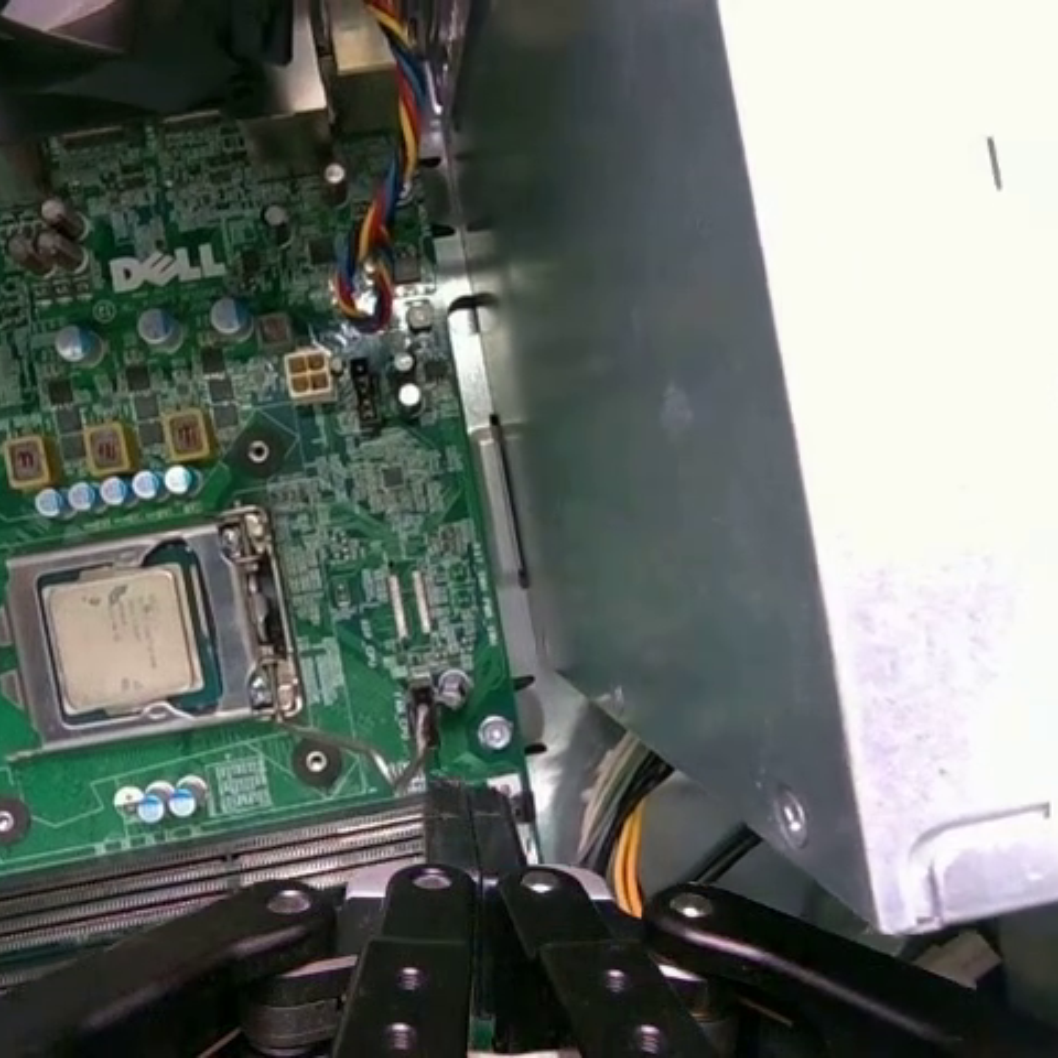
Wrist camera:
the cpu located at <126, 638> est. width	33 mm
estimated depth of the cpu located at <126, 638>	199 mm
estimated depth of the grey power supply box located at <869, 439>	69 mm
